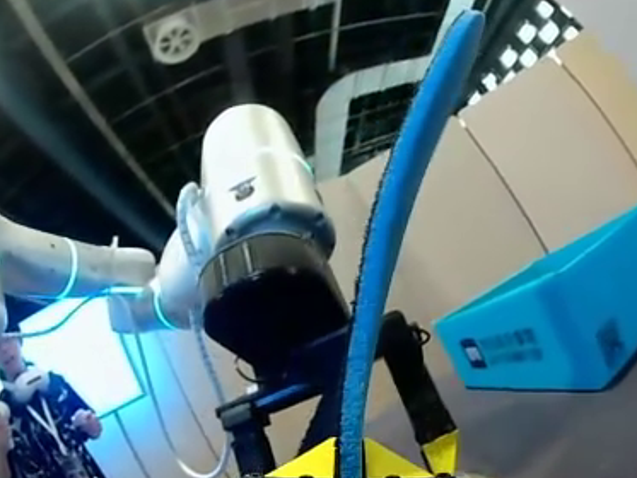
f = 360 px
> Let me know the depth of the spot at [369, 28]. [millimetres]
about 4474 mm
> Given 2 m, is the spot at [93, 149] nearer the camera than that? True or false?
false
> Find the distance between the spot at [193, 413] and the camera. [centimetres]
about 173.6 cm
